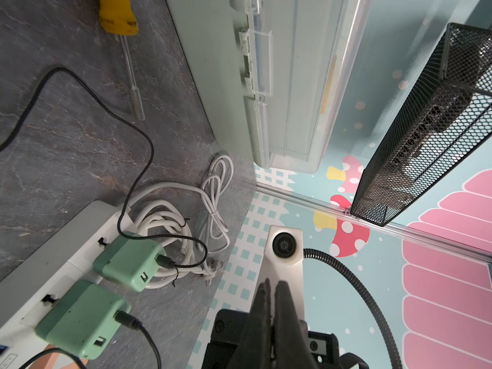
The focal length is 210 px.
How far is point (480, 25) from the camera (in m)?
0.315
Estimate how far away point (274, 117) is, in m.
0.312
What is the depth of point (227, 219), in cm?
61.5
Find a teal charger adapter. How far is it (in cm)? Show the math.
Location: (78, 327)
Opposite edges: (56, 301), (111, 337)
Size in the image = sqrt((111 - 56)**2 + (337 - 301)**2) = 66 px
Actual size ~ 5.2 cm
Depth = focal length * actual size / size in the image = 210 * 5.2 / 66 = 16.5 cm
